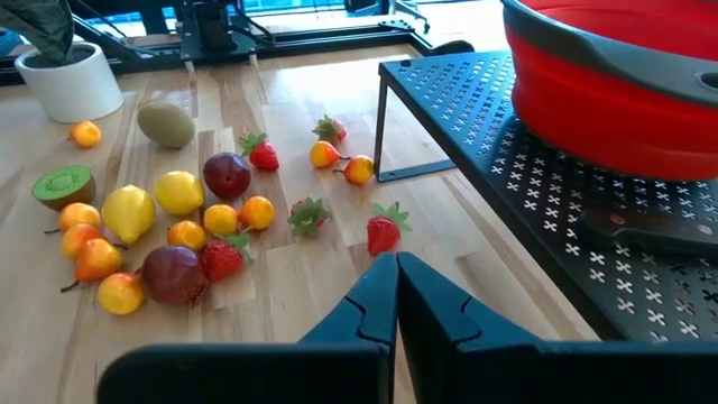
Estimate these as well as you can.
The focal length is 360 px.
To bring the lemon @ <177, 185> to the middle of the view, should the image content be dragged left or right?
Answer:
right
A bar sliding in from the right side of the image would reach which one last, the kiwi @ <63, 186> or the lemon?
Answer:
the kiwi
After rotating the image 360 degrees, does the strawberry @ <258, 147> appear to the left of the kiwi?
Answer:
no
